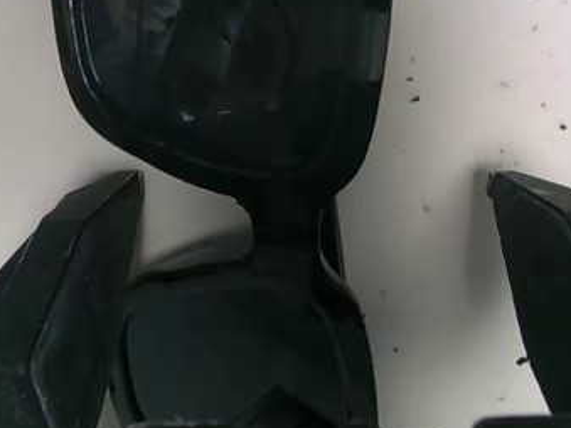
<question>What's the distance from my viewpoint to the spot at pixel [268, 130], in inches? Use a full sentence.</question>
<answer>Looking through the camera, the spot at pixel [268, 130] is about 4.5 inches away.</answer>
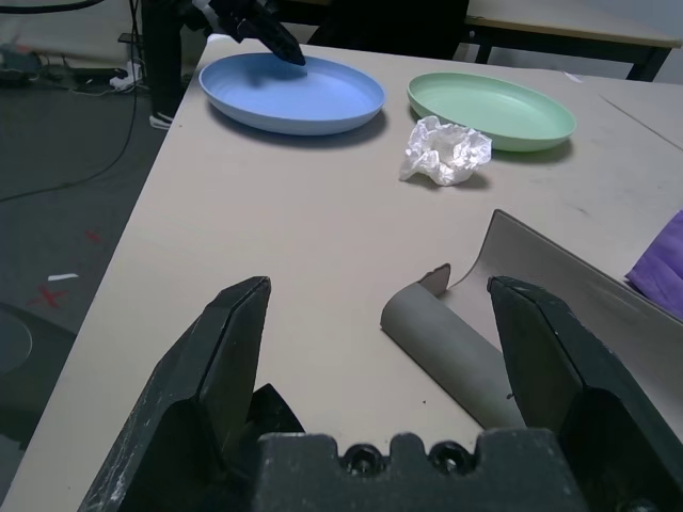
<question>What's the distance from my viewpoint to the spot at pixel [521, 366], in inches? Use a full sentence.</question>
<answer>Looking through the camera, the spot at pixel [521, 366] is about 4.0 inches away.</answer>
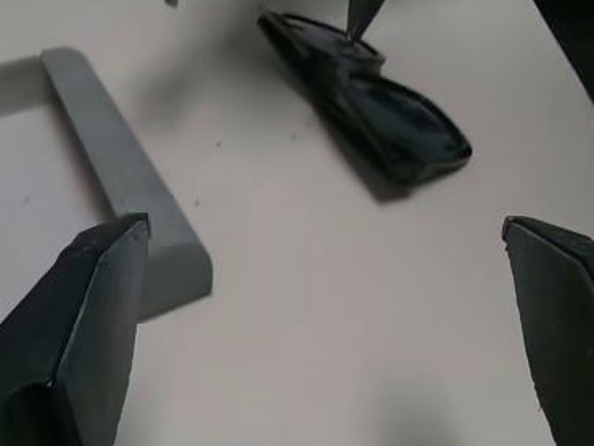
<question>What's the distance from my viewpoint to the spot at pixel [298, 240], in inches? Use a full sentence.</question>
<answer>Looking through the camera, the spot at pixel [298, 240] is about 8.9 inches away.</answer>
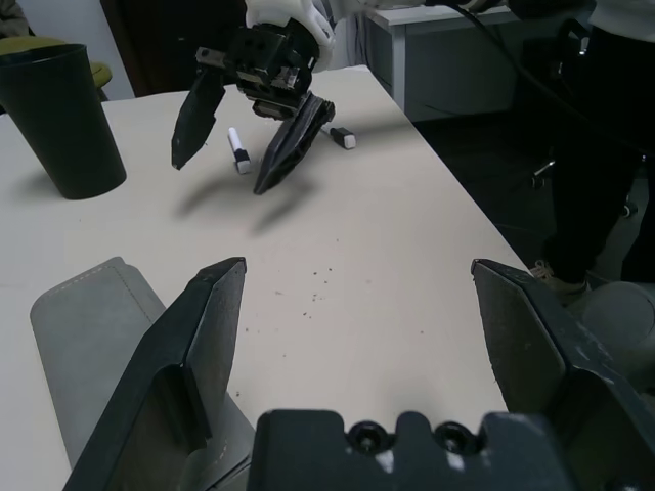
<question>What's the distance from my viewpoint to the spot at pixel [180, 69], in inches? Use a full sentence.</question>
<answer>Looking through the camera, the spot at pixel [180, 69] is about 93.0 inches away.</answer>
